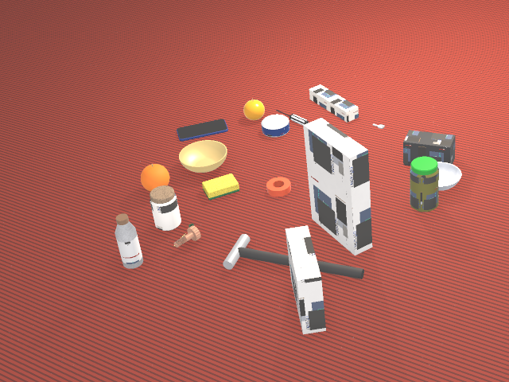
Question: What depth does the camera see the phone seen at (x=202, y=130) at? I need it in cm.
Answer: Approximately 263 cm.

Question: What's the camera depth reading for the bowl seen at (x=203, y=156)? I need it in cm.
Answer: Approximately 251 cm.

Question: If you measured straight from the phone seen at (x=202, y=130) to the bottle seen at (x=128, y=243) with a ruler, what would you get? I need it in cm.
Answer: Looks like 65 cm.

